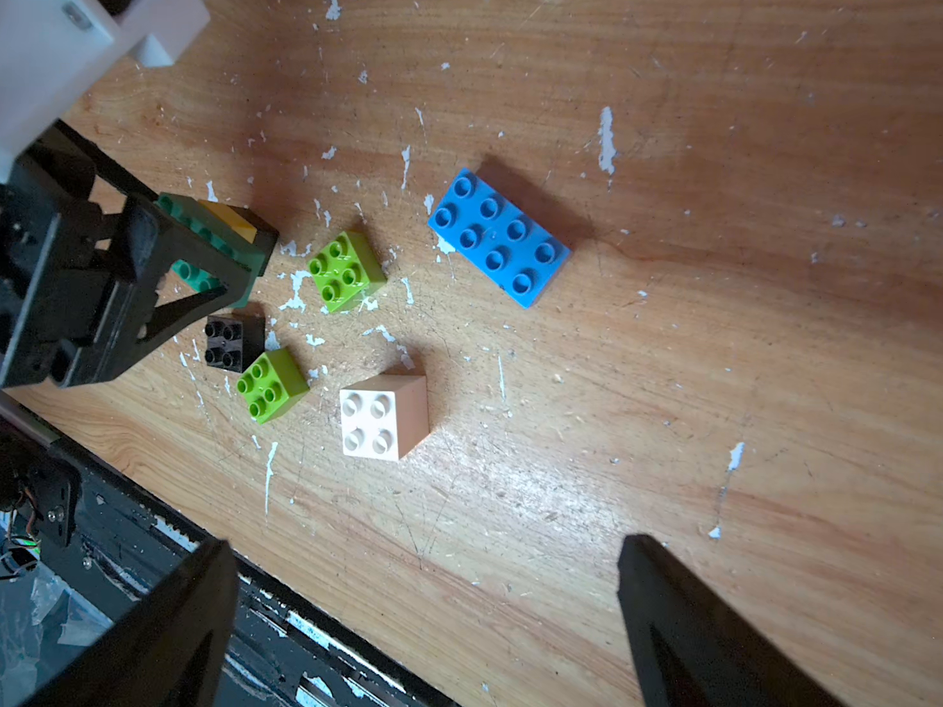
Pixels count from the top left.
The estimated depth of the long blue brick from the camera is twenty centimetres.
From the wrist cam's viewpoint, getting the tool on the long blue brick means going up.
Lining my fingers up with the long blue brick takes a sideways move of three centimetres right.
